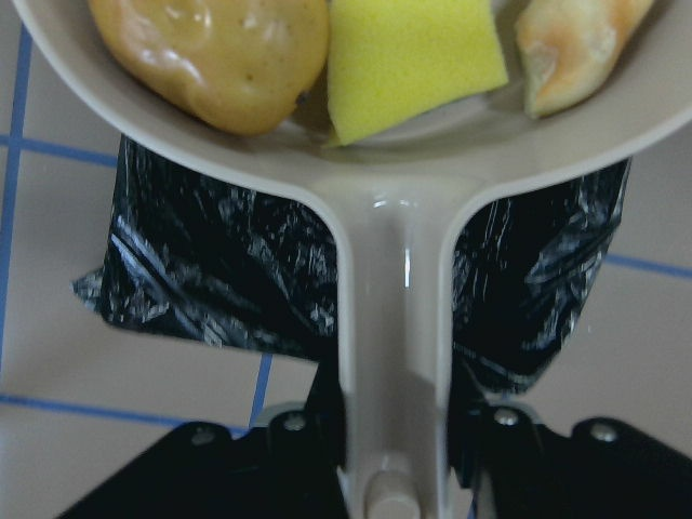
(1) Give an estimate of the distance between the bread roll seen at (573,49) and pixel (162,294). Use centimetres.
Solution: 28.9
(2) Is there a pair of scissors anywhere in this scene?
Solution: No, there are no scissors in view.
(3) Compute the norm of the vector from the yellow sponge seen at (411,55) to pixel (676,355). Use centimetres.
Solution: 45.8
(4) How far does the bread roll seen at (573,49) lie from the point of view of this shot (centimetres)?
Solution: 16.2
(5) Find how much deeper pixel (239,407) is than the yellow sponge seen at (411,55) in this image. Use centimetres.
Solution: 27.8
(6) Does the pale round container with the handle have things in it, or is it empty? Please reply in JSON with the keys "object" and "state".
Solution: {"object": "pale round container with a handle", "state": "has things in it"}
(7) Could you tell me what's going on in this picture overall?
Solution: A dark gripper is around the handle of a pale, rounded container holding a shiny yellow-brown lump, a flat yellow piece and a browned, bread-like item. Beneath it, a crinkled black plastic sheet or bag lies on a light surface marked with blue lines.
